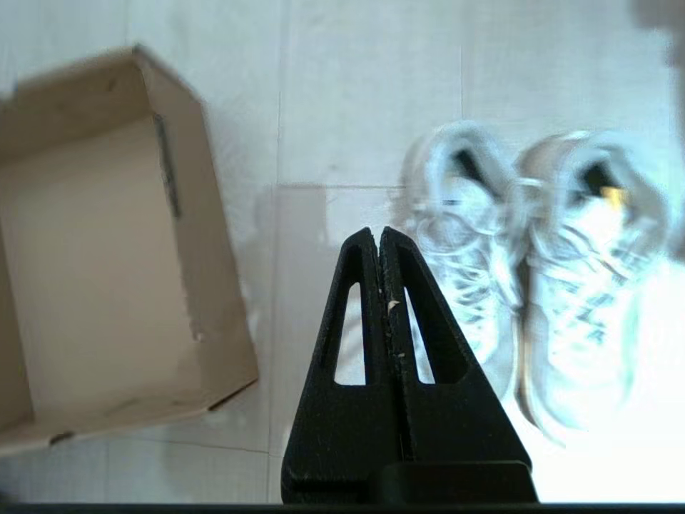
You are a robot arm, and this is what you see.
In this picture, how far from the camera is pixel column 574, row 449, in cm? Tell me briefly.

Pixel column 574, row 449 appears at a camera distance of 46.8 centimetres.

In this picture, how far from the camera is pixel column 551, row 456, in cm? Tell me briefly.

Pixel column 551, row 456 appears at a camera distance of 47.0 centimetres.

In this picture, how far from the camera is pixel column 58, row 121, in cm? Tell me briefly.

Pixel column 58, row 121 appears at a camera distance of 51.2 centimetres.

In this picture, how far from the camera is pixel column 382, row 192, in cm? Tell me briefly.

Pixel column 382, row 192 appears at a camera distance of 51.4 centimetres.

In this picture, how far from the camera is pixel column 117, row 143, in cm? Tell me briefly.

Pixel column 117, row 143 appears at a camera distance of 55.8 centimetres.

